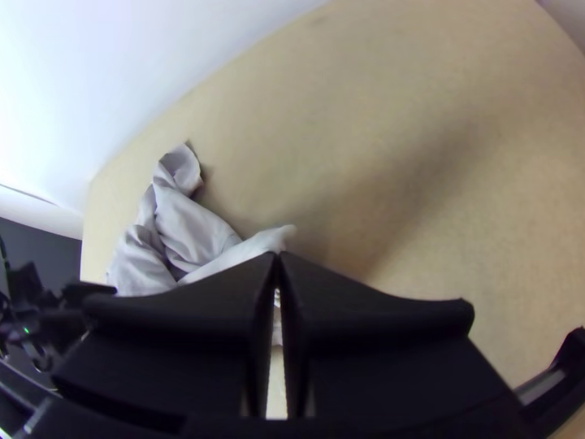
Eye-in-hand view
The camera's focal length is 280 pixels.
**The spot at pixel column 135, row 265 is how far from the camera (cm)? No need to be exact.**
38

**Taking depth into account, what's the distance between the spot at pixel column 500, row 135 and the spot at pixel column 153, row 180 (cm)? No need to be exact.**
48

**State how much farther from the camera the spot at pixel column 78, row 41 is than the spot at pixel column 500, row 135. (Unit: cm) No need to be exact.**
13

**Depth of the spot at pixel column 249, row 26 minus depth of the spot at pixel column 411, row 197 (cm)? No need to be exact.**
17

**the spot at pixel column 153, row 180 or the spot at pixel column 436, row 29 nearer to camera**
spot at pixel column 436, row 29

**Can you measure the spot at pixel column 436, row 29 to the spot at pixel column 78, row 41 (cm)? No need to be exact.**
61

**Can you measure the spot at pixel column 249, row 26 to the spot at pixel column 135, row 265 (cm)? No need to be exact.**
46

